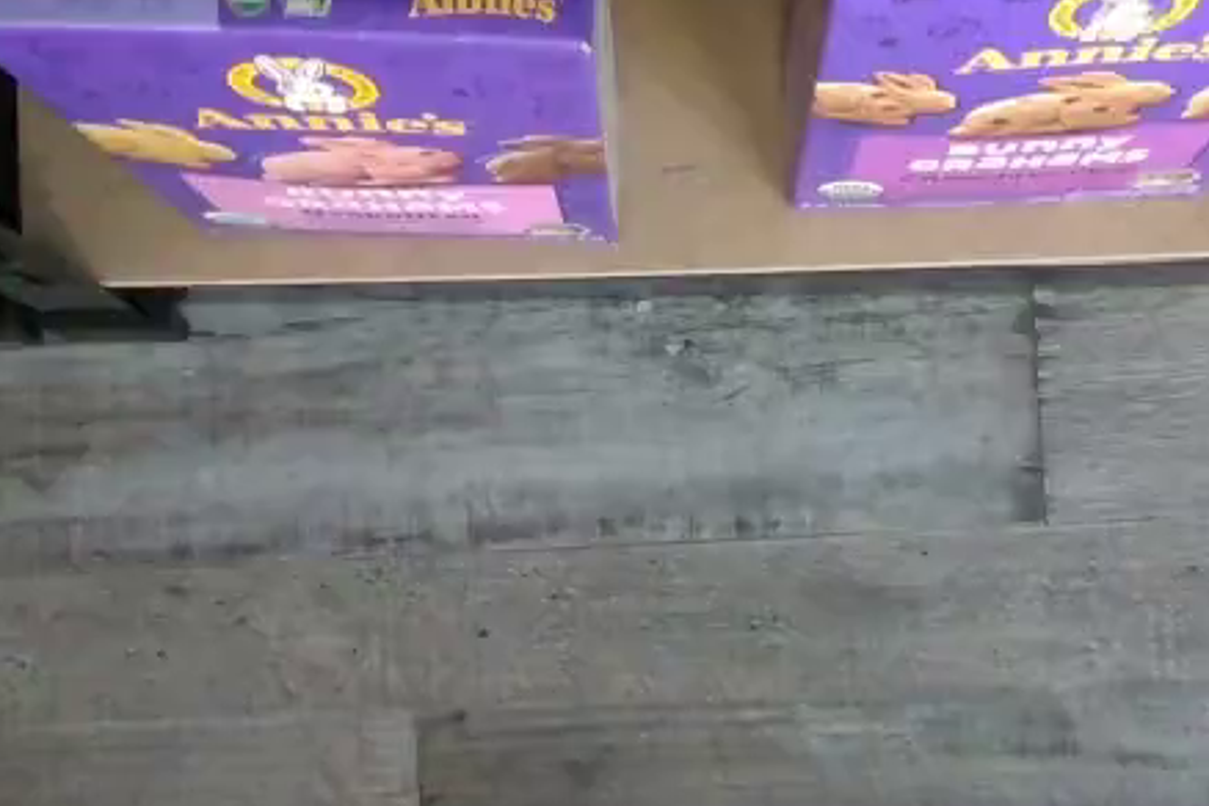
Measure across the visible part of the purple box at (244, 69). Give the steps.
True span ≈ 13.7 cm
Endpoints: (9, 69), (608, 69)
Span in pixels = 608 - 9 = 599 px
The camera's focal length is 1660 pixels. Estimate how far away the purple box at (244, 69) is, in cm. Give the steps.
Distance = focal length × true span / span in pixels = 1660 × 13.7 / 599 = 38.0 cm
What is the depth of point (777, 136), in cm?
56.3
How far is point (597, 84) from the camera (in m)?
0.391
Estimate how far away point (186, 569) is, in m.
0.626
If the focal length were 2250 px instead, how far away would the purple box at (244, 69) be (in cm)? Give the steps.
Distance = focal length × true span / span in pixels = 2250 × 13.7 / 599 = 51.5 cm
